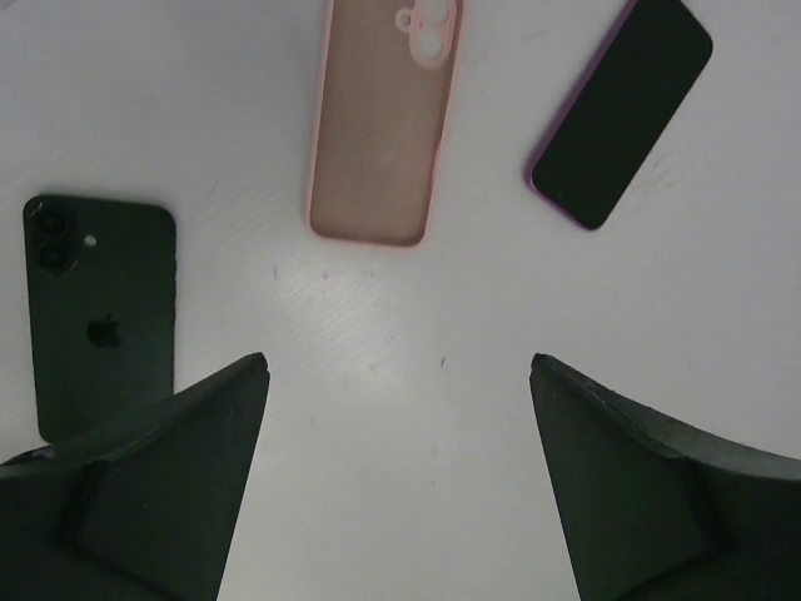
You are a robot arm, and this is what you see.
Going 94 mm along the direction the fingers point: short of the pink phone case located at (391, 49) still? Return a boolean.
true
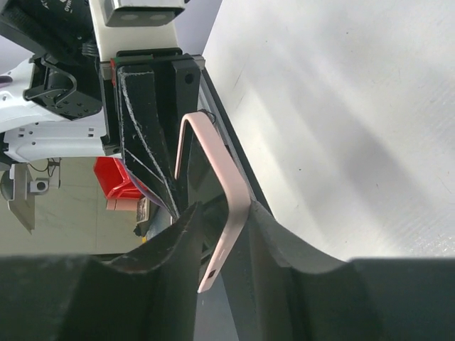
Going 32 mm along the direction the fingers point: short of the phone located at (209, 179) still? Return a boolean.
false
